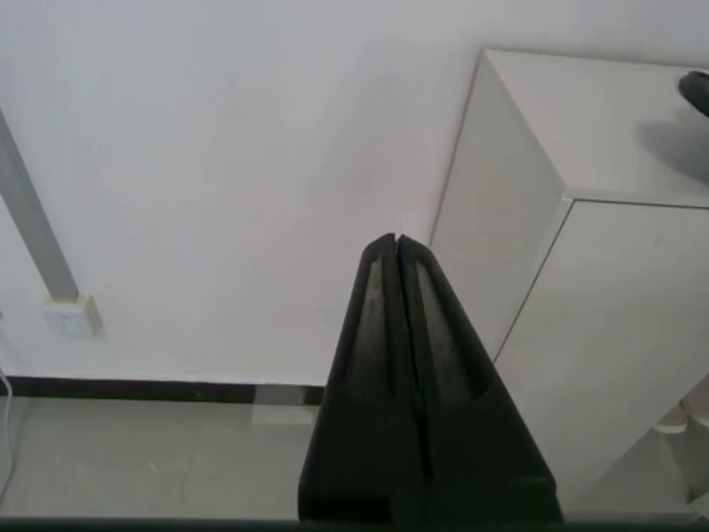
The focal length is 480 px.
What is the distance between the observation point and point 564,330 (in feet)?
1.415

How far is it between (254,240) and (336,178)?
16.7 centimetres

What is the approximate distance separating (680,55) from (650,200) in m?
0.346

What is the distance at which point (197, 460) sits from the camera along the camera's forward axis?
0.956 metres

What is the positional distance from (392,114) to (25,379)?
90.2 centimetres

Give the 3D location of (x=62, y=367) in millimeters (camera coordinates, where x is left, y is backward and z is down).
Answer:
(575, -945, 199)

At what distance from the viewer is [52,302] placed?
2.611ft

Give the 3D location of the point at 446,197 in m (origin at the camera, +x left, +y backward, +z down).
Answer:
(-0.127, -0.665, -0.095)

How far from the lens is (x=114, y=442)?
964 millimetres

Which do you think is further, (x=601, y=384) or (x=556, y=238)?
(x=601, y=384)

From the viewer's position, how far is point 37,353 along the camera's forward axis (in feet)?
3.004

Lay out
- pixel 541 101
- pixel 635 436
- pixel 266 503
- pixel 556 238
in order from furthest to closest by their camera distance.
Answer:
pixel 266 503
pixel 635 436
pixel 541 101
pixel 556 238

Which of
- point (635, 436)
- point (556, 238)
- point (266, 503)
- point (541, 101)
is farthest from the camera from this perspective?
point (266, 503)

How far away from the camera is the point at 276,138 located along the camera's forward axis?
0.624m

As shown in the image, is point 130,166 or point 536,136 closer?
point 536,136

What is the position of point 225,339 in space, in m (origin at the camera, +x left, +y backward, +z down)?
(0.241, -0.897, 0.136)

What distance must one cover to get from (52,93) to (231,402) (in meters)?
0.681

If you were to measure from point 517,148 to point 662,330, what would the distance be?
0.217 meters

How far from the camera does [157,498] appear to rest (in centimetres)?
90.4

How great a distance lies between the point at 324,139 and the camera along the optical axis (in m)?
0.626

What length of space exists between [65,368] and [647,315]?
993 millimetres

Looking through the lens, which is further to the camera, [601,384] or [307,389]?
[307,389]

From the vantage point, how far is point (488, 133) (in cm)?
51.8
